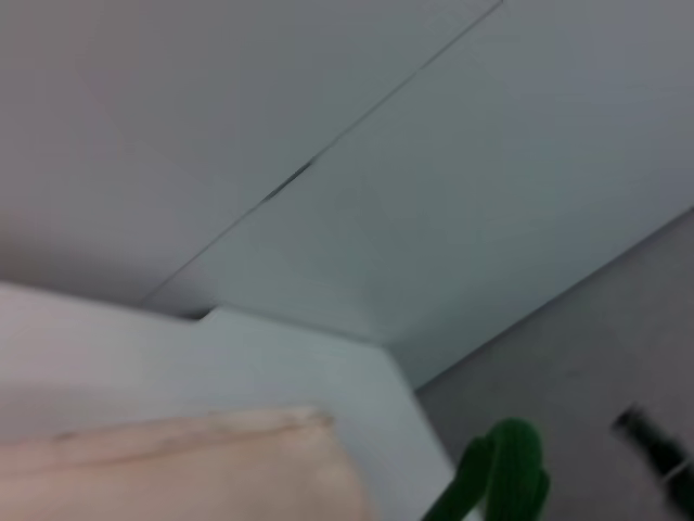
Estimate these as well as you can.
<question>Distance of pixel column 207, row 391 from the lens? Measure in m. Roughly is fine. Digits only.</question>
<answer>0.49</answer>
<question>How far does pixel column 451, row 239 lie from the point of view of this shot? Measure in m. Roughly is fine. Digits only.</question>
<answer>0.71</answer>
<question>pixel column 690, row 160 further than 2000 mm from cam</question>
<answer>no</answer>
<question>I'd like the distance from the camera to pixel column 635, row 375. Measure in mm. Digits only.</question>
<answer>1061</answer>
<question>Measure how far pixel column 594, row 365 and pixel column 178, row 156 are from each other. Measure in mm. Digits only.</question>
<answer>894</answer>
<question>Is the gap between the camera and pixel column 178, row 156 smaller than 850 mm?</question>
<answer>yes</answer>
